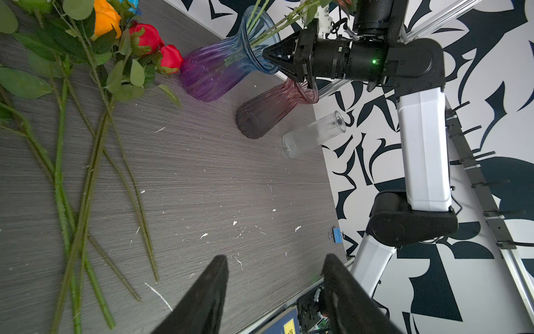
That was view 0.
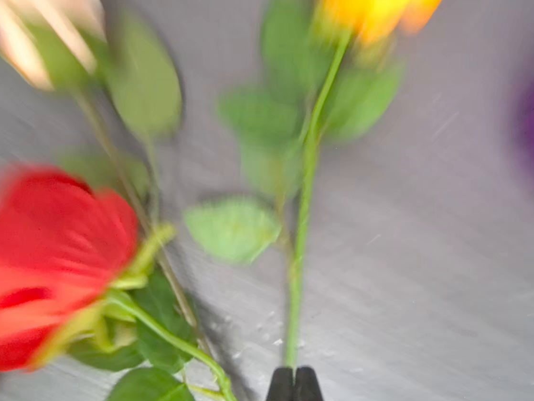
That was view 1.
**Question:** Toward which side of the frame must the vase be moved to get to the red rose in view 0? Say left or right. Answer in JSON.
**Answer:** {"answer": "left"}

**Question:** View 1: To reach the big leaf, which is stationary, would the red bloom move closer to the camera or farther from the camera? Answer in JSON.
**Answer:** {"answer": "farther"}

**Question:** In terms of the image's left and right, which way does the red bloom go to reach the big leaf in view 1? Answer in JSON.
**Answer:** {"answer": "right"}

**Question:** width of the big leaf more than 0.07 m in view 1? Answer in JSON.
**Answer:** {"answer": false}

